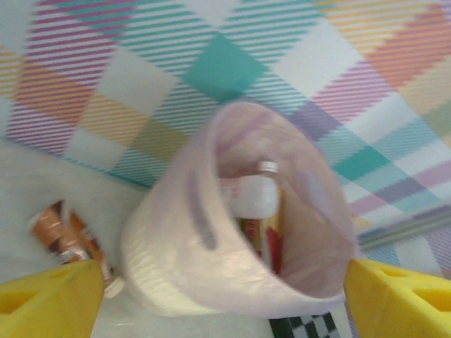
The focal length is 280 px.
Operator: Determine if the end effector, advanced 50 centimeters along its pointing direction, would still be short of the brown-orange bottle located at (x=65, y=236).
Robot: No
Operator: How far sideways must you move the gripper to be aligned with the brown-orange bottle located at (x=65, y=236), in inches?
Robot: 8.5 inches left
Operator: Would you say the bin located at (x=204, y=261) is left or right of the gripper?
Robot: Left
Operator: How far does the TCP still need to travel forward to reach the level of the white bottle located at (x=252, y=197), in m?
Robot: 0.219 meters
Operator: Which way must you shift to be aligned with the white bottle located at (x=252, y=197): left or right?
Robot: Right
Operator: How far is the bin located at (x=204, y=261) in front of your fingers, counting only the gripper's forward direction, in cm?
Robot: 13.7 centimeters
